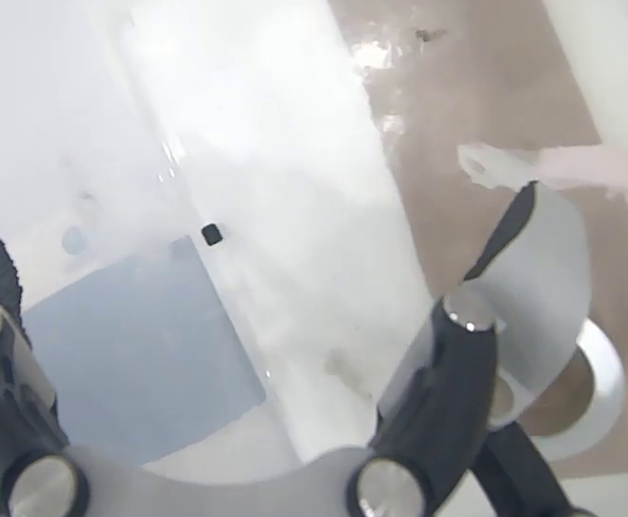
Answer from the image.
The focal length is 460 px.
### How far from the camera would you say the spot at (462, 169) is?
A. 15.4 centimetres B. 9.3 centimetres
A

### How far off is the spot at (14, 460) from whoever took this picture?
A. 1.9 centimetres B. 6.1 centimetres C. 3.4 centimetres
B

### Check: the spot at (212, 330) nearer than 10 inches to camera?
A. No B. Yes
B

